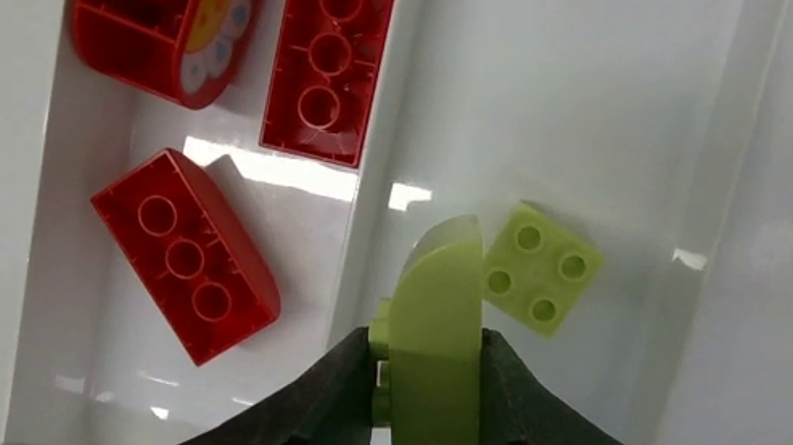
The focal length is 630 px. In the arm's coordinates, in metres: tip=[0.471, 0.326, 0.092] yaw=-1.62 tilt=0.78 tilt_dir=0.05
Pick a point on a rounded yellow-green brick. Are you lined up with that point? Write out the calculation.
Rounded yellow-green brick: at (436, 325)
Spot straight below the gripper: (425, 344)
Offset right in the image: about 0.005 m
Offset up in the image: about 0.007 m
Image right, in the arm's axes = (cos(yaw), sin(yaw)) = (cos(-1.62), sin(-1.62)) = (-0.049, -0.999)
Image up, in the arm's axes = (-sin(yaw), cos(yaw)) = (0.999, -0.049)
Move = offset right * image right + offset up * image up = 0.005 * (-0.049, -0.999) + 0.007 * (0.999, -0.049) = (0.007, -0.005) m
Goal = tip + move = (0.471, 0.326) + (0.007, -0.005) = (0.478, 0.321) m
Length of the move = sqrt(0.007^2 + (-0.005)^2) = 0.009 m
Lined up (within 0.02 m)? 0.009 < 0.02, so yes
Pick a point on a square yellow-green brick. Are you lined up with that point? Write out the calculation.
Square yellow-green brick: at (544, 267)
Spot straight below the gripper: (425, 344)
Offset right in the image: about 0.030 m
Offset up in the image: about 0.014 m
Image right, in the arm's axes = (cos(yaw), sin(yaw)) = (cos(-1.62), sin(-1.62)) = (-0.049, -0.999)
Image up, in the arm's axes = (-sin(yaw), cos(yaw)) = (0.999, -0.049)
Move = offset right * image right + offset up * image up = 0.030 * (-0.049, -0.999) + 0.014 * (0.999, -0.049) = (0.013, -0.031) m
Goal = tip + move = (0.471, 0.326) + (0.013, -0.031) = (0.484, 0.295) m
Length of the move = sqrt(0.013^2 + (-0.031)^2) = 0.034 m
Lined up (within 0.02 m)? 0.034 >= 0.02, so no
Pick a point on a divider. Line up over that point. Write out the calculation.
Divider: at (380, 124)
Spot straight below the gripper: (425, 344)
Offset right in the image: about -0.019 m
Offset up in the image: about 0.056 m
Image right, in the arm's axes = (cos(yaw), sin(yaw)) = (cos(-1.62), sin(-1.62)) = (-0.049, -0.999)
Image up, in the arm's axes = (-sin(yaw), cos(yaw)) = (0.999, -0.049)
Move = offset right * image right + offset up * image up = -0.019 * (-0.049, -0.999) + 0.056 * (0.999, -0.049) = (0.057, 0.016) m
Goal = tip + move = (0.471, 0.326) + (0.057, 0.016) = (0.528, 0.342) m
Length of the move = sqrt(0.057^2 + 0.016^2) = 0.059 m
Lined up before moving (within 0.02 m)? 0.059 >= 0.02, so no
